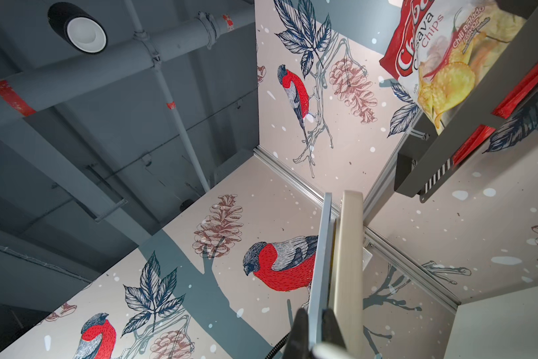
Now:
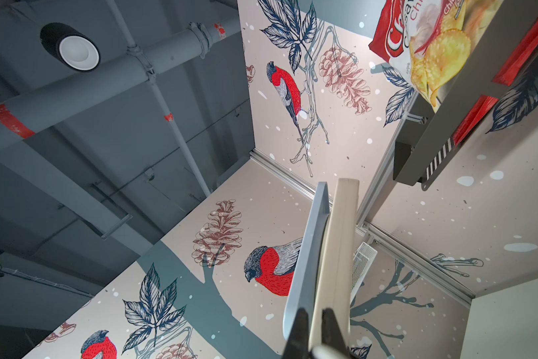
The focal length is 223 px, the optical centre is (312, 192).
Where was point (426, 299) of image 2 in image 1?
[415, 303]
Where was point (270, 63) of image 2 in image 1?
[282, 66]
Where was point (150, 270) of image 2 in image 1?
[151, 257]
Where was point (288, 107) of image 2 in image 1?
[296, 109]
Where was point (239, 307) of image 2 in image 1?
[237, 299]
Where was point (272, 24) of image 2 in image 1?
[287, 30]
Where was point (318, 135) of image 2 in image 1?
[323, 139]
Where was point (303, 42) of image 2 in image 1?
[316, 50]
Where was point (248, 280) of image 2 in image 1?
[246, 274]
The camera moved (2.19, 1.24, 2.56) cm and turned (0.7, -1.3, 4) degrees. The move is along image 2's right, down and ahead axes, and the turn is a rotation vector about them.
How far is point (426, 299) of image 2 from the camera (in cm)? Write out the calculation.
Same point in image 1: (415, 303)
Lens distortion: small, but non-square pixels can throw off triangulation
Depth ≈ 74.0 cm
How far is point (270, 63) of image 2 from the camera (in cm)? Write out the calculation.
Same point in image 1: (282, 66)
Lens distortion: small, but non-square pixels can throw off triangulation
Depth ≈ 64.2 cm
